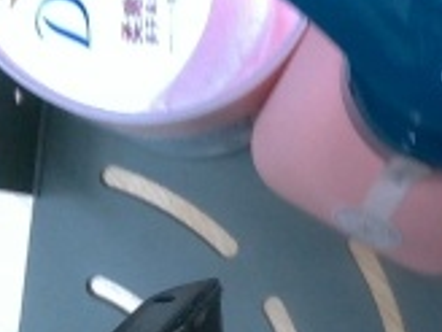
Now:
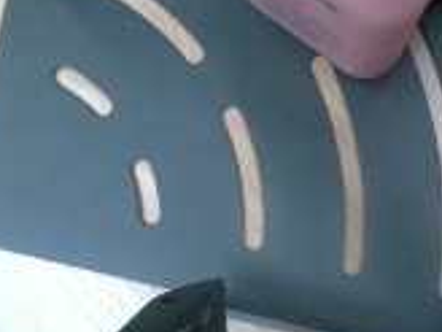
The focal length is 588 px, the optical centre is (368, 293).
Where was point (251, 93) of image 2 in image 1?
[291, 279]
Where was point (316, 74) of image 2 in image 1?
[356, 254]
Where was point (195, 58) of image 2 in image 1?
[230, 251]
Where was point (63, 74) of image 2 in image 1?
[97, 283]
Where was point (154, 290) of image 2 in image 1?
out of view
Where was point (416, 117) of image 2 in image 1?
out of view
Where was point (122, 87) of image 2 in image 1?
[159, 290]
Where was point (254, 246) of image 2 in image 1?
out of view
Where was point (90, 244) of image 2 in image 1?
out of view
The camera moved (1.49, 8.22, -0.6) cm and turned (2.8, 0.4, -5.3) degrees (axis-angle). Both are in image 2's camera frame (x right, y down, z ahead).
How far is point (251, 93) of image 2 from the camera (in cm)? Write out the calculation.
Match in image 1: (291, 279)
Lens distortion: small
Corrected for the turn = (291, 279) rotated by (-2.8, -0.4, 5.3) degrees = (287, 300)
Parallax in y = 300 - 93 = 207 px
Pixels from centre = 300 - 293 = 7 px
Depth = (focal length × move down - pixels from centre × move ahead) / parallax = (588 × 8.22 - 7 × (-0.6)) / 207 = (4833.36 - (-4.2)) / 207 = 4837.56 / 207 = 23.4 cm
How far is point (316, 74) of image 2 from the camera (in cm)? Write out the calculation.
Match in image 1: (356, 254)
Lens distortion: small
Corrected for the turn = (356, 254) rotated by (-2.8, -0.4, 5.3) degrees = (354, 282)
Parallax in y = 282 - 74 = 208 px
Pixels from centre = 282 - 293 = -11 px
Depth = (focal length × move down - pixels from centre × move ahead) / parallax = (588 × 8.22 - (-11) × (-0.6)) / 208 = (4833.36 - 6.6) / 208 = 4826.76 / 208 = 23.2 cm
